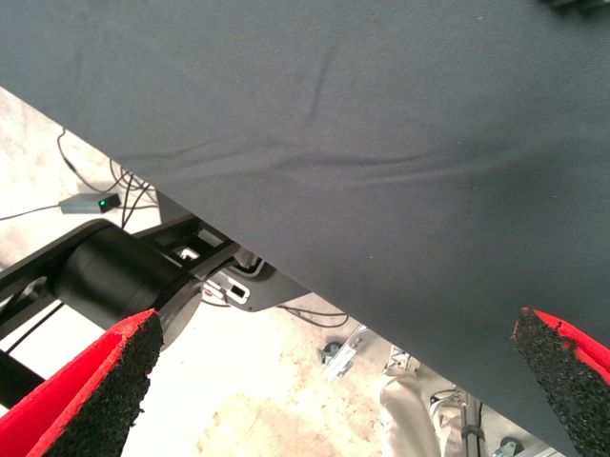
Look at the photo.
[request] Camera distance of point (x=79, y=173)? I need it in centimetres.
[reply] 149.6 centimetres
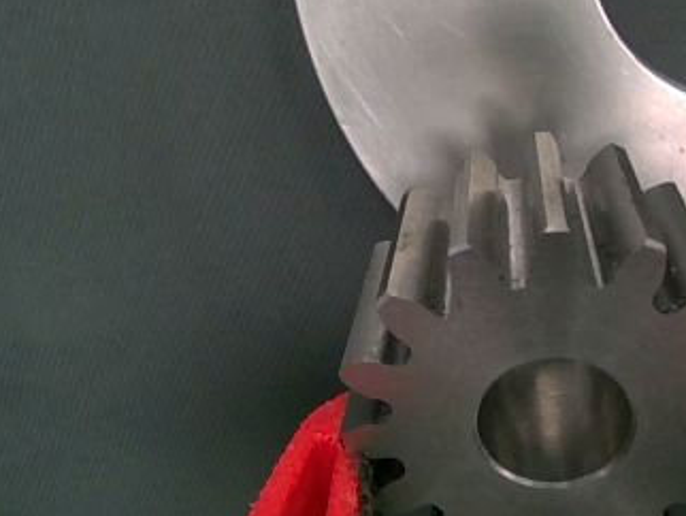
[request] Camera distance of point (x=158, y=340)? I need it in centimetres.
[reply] 15.8 centimetres
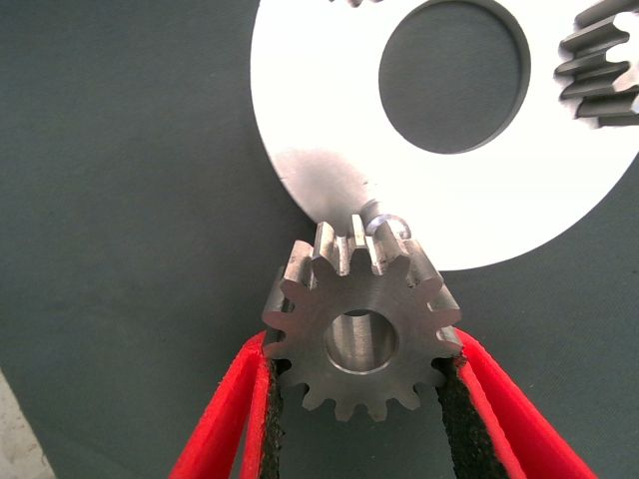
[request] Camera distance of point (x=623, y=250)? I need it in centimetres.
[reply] 14.3 centimetres
